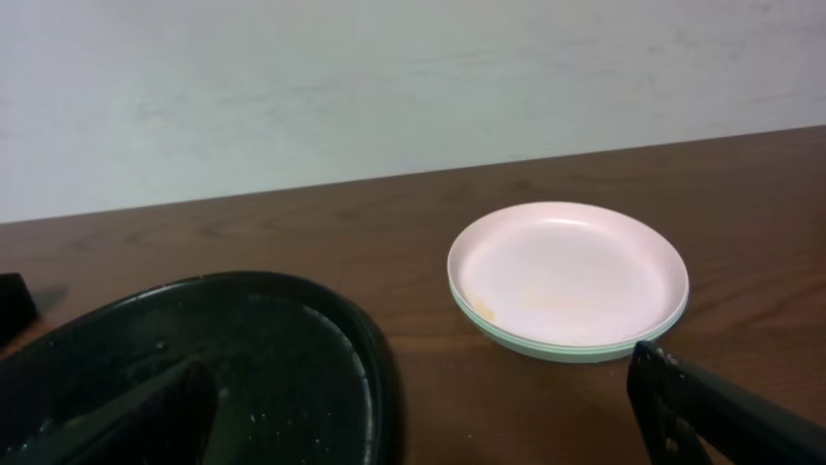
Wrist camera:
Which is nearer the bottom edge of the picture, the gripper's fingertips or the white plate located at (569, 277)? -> The gripper's fingertips
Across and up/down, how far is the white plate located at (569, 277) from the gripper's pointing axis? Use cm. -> Right by 13.6 cm; down by 11.4 cm
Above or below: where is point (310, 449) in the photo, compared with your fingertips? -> Below
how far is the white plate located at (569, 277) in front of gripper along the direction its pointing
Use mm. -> 239 mm
